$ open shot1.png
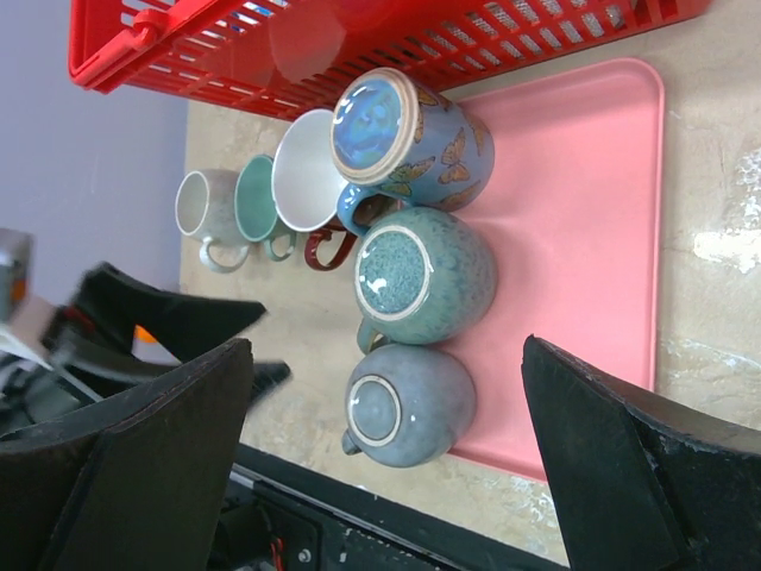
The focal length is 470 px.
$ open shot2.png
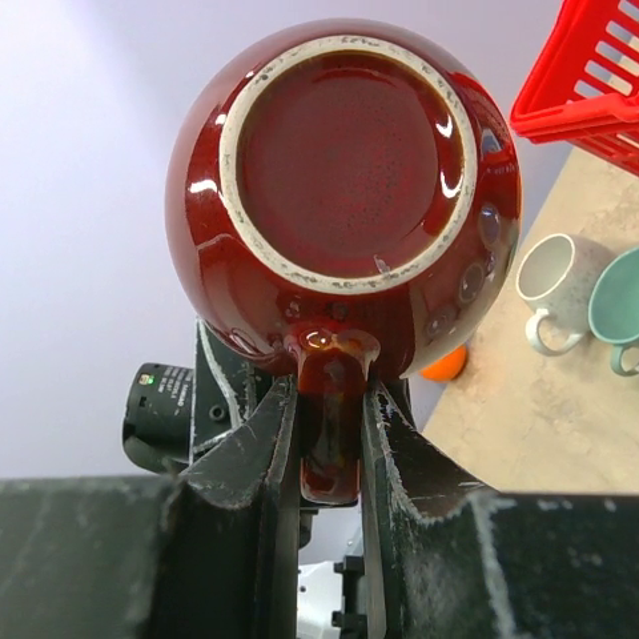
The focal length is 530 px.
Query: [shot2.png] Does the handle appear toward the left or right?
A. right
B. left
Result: A
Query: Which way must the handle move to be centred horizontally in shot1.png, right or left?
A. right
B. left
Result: A
